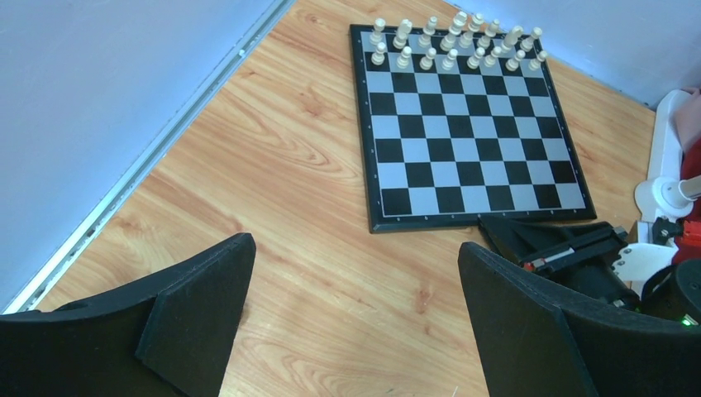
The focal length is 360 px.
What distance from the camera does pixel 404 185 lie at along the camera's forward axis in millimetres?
403

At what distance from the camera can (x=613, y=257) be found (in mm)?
328

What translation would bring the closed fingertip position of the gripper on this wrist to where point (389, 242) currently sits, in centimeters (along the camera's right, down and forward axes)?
(3.7, 2.6, 24.5)

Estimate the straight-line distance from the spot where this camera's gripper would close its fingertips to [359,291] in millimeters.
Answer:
234

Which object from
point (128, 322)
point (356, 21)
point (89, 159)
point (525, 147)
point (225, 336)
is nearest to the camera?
point (128, 322)

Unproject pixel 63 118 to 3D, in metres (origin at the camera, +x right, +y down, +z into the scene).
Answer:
(-0.259, -0.074, 0.311)

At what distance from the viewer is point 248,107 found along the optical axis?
0.42 m

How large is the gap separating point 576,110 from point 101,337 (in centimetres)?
59.1

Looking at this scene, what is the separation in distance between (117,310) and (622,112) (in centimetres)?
64.5

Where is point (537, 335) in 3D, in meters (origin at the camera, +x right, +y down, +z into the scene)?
(0.042, 0.031, 0.083)

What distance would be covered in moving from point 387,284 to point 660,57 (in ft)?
1.63

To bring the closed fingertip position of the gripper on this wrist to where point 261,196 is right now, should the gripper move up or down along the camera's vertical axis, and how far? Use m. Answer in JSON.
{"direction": "up", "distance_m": 0.025}

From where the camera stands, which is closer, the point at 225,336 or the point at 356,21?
the point at 225,336

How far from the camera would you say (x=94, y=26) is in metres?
0.30

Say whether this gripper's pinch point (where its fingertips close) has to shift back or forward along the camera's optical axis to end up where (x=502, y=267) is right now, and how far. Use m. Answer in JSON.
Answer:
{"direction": "back", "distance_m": 0.042}

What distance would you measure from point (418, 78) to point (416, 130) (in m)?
0.08

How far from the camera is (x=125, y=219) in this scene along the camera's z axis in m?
0.36

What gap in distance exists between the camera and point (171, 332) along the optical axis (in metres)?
0.09

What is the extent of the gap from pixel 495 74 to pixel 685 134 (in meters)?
0.27

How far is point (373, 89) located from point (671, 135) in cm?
42.2

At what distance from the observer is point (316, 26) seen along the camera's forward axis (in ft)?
1.58

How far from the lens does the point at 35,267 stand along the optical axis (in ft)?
1.19

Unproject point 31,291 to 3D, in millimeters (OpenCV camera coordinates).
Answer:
(-333, 92, 361)

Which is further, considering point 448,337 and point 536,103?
point 536,103

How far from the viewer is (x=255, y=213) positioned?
15.03 inches

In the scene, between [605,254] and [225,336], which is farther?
[605,254]

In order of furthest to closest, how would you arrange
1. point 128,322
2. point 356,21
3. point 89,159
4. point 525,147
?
point 356,21
point 525,147
point 89,159
point 128,322
